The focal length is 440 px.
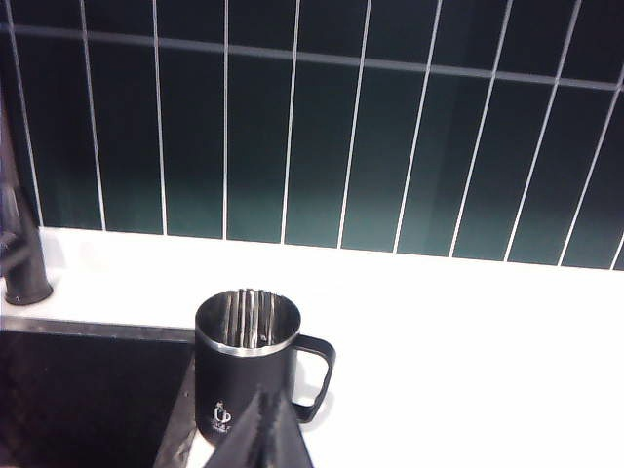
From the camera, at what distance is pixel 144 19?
48.5 centimetres

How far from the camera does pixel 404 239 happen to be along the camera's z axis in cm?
60.0

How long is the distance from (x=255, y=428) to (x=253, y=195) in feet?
1.632

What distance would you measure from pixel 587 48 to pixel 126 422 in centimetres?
61.6

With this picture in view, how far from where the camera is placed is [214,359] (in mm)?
332

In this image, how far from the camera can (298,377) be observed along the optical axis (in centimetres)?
45.1

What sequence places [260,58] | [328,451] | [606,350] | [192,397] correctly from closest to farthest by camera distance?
[328,451]
[192,397]
[260,58]
[606,350]

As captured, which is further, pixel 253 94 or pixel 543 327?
pixel 543 327

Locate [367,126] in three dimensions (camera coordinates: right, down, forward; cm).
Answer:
(6.0, -12.9, 53.7)

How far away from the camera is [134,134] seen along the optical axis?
0.533m

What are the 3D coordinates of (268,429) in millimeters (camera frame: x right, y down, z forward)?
(-10, 39, 87)

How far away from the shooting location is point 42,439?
35.7cm

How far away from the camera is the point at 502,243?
60.7cm

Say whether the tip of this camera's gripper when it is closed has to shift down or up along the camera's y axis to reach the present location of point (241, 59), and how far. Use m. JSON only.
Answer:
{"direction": "up", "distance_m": 0.233}

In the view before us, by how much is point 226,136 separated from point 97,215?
0.658ft

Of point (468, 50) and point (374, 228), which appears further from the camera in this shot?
point (374, 228)

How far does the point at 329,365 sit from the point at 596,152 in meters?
0.451

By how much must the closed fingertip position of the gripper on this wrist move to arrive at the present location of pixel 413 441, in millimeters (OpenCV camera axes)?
(94, 147, 298)

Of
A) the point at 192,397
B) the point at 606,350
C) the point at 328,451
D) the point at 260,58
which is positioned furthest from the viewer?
the point at 606,350

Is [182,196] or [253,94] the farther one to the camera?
[182,196]

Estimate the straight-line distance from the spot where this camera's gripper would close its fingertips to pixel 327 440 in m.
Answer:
0.323

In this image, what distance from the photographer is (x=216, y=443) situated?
0.364 metres

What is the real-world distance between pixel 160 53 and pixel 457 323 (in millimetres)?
480

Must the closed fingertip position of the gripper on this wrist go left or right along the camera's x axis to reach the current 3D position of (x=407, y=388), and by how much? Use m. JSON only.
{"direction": "right", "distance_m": 0.100}

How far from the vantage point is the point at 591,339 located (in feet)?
1.848

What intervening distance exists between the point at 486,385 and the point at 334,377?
16.0cm

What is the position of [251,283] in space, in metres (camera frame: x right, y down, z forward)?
(-0.091, 0.069, 0.603)
